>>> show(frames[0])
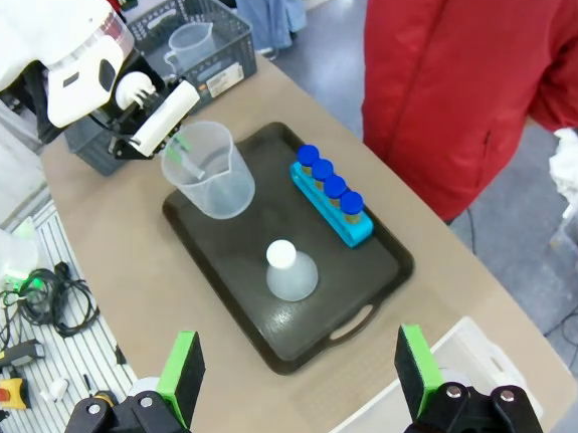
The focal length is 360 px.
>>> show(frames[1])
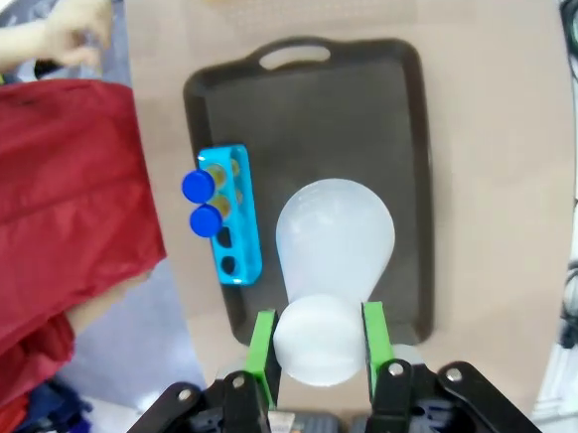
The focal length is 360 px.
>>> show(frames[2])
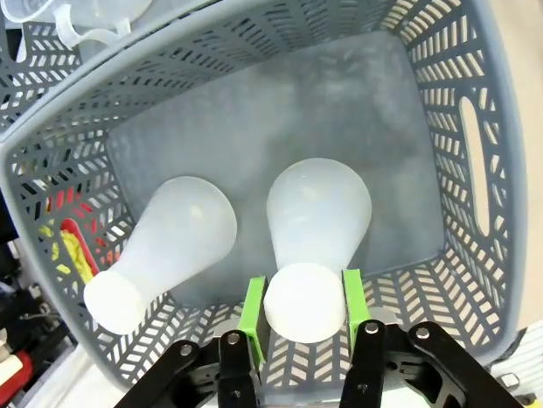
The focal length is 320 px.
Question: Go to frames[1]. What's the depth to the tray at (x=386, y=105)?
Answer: About 0.405 meters.

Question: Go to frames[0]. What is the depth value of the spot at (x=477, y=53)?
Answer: Around 0.411 meters.

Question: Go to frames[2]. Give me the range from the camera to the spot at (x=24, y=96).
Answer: Around 0.190 meters.

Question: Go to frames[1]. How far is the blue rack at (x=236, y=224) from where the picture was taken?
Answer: That's 0.425 meters.

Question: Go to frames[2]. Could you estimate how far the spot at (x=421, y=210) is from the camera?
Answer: Approximately 0.246 meters.

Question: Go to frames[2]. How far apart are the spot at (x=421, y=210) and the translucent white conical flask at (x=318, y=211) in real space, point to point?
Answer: That's roughly 0.111 meters.

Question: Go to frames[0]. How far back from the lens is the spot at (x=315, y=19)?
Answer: Estimated at 2.184 meters.

